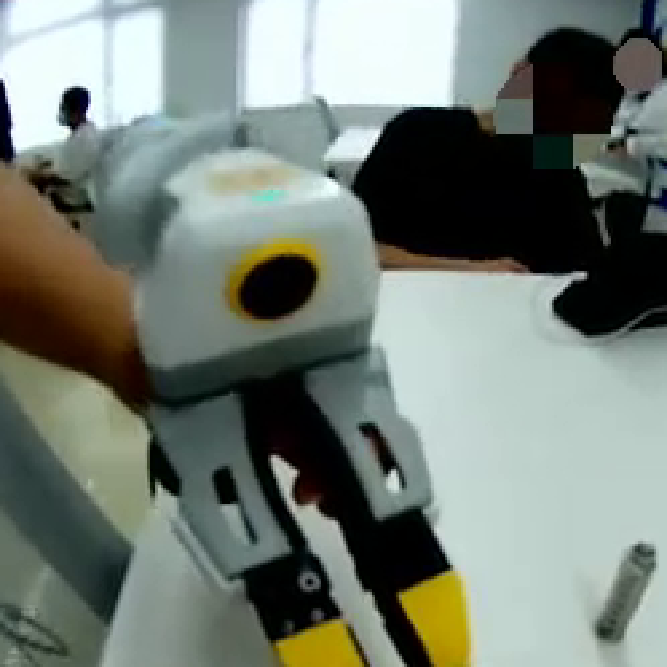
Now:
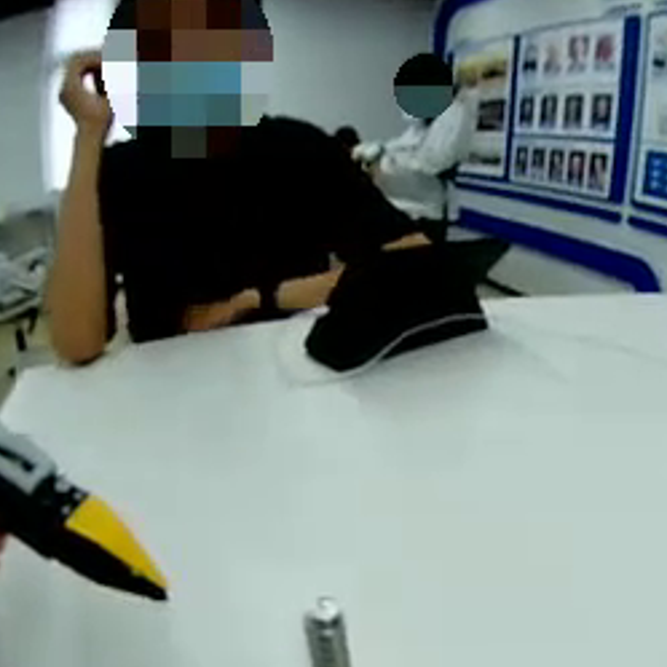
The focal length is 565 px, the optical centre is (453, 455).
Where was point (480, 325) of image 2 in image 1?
out of view
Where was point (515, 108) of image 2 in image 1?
out of view
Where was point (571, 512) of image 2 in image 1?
out of view
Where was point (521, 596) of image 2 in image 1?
out of view
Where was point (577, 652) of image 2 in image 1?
out of view
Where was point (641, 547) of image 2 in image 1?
out of view
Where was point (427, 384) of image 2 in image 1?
out of view
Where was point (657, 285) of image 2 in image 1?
out of view
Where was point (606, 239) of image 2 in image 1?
out of view
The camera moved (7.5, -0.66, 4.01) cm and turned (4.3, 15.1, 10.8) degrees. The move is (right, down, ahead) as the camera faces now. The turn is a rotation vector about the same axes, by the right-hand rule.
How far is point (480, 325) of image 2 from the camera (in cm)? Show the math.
Match in image 1: out of view, so can't triangulate
Depth ≈ 67.3 cm
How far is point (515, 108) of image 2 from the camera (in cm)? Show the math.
Match in image 1: out of view, so can't triangulate
Depth ≈ 313.2 cm
